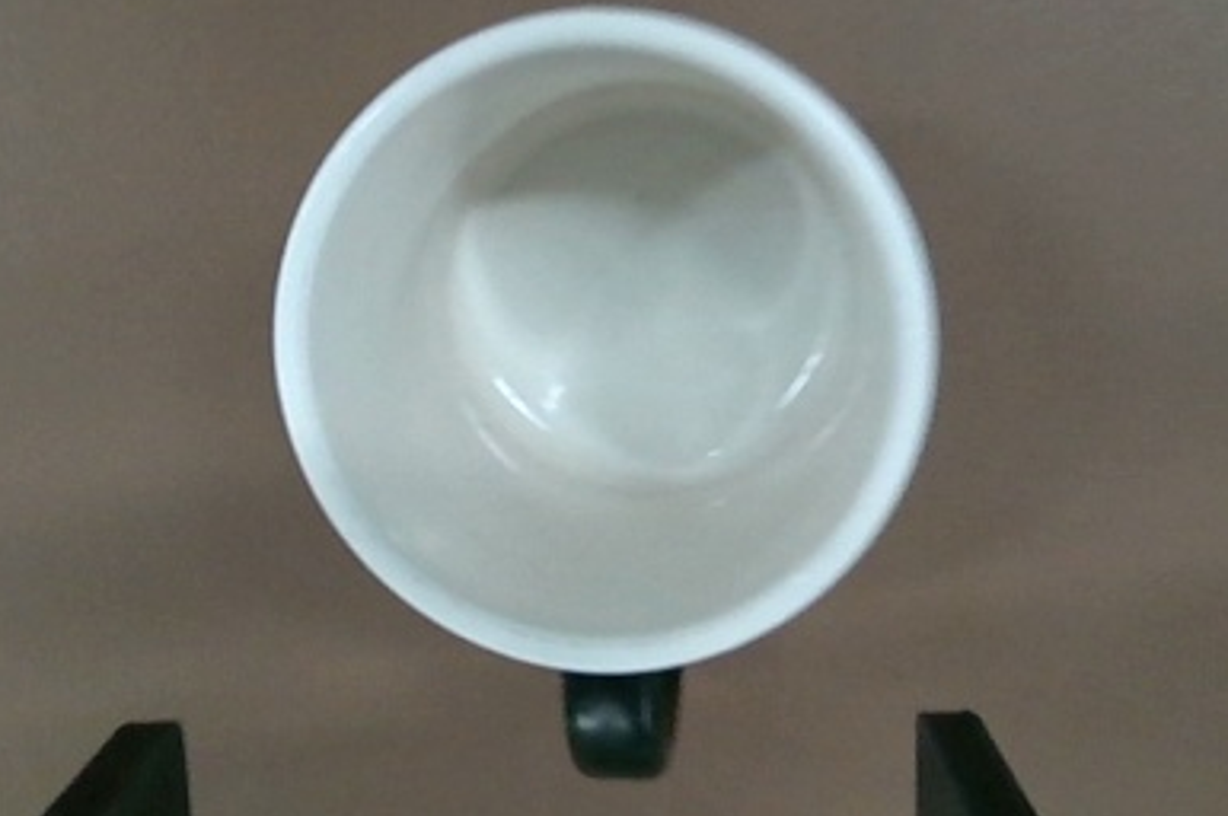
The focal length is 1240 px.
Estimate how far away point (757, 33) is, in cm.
24.0
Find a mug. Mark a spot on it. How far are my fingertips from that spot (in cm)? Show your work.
Where the fingertips would meet: pixel (558, 734), depth ≈ 16.4 cm
Mug: pixel (604, 339), depth ≈ 23.6 cm
Ahead = object depth - fingertip depth = 23.6 - 16.4 = 7.2 cm
Right of the fingertips ≈ 0.4 cm
Down from the fingertips ≈ -4.9 cm
Total distance = √(ahead² + right² + down²) = √(7.2² + 0.4² + (-4.9)²) = 8.7 cm
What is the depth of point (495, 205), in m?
0.232
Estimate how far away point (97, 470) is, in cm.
26.8
